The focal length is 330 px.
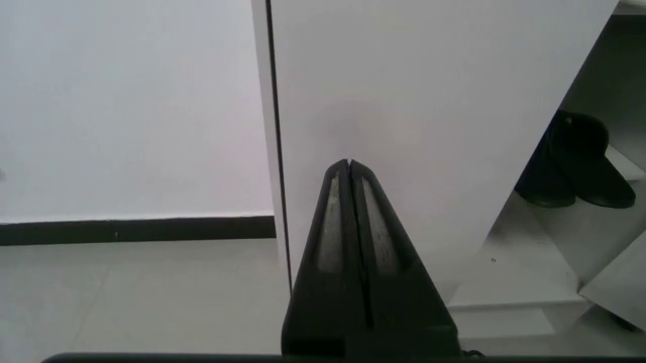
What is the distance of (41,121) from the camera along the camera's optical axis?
51.7cm

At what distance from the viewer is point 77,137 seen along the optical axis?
0.539m

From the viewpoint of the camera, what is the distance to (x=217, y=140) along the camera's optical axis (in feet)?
1.820

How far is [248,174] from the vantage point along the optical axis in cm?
60.6

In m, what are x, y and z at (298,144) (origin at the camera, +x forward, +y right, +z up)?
(0.249, -0.018, 0.030)

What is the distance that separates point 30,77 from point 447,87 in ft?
1.852

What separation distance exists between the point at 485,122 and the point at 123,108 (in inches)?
19.91

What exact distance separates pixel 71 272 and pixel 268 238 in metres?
0.392

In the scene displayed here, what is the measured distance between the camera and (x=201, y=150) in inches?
22.27

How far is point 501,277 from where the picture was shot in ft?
1.688

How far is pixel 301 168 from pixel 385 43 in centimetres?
11.0

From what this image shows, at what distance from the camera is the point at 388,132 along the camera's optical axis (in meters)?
0.252

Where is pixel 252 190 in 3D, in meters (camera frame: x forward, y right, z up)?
(0.631, -0.131, -0.010)

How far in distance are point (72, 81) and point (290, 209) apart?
42.1cm

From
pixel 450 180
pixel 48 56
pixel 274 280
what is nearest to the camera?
pixel 450 180

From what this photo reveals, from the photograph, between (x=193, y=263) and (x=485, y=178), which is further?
(x=193, y=263)

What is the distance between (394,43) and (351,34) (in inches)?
1.11

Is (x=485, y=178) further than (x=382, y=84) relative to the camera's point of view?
Yes

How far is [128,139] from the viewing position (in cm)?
54.6

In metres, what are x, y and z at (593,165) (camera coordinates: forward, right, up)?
(0.391, 0.322, 0.022)

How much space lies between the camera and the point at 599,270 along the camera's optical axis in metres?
0.470

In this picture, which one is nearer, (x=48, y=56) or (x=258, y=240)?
(x=48, y=56)

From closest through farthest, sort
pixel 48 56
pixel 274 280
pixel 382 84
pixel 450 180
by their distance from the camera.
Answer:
pixel 382 84 → pixel 450 180 → pixel 48 56 → pixel 274 280
